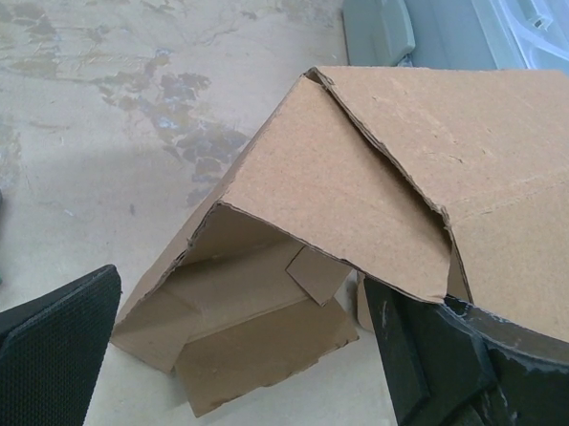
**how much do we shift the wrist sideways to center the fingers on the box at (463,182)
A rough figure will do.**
Right by 6 cm.

